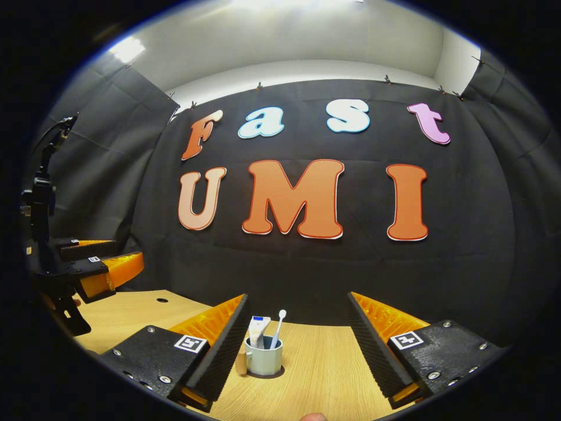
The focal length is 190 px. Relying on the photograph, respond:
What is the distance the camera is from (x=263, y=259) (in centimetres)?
65.9

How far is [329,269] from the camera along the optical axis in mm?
582

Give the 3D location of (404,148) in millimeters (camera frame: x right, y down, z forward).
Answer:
(472, -290, 605)

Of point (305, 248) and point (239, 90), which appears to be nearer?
point (305, 248)

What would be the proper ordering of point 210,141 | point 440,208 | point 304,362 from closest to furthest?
point 304,362
point 440,208
point 210,141

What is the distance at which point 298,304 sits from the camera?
584 millimetres

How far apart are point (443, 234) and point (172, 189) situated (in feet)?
4.050

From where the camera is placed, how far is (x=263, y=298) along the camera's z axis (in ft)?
2.052

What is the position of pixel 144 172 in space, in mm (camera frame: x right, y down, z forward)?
(-864, -297, 984)

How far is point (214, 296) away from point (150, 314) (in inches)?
11.91

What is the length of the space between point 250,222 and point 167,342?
0.651 meters

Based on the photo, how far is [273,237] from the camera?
0.668 m

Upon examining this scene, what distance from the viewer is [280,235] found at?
2.169 feet

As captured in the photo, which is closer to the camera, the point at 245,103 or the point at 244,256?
the point at 244,256

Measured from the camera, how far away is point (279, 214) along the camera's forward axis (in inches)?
26.49

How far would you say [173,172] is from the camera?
94.5cm

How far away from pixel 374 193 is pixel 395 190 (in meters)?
0.081

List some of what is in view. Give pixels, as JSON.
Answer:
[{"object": "dark coaster", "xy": [276, 375]}, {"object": "desktop", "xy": [322, 374]}]
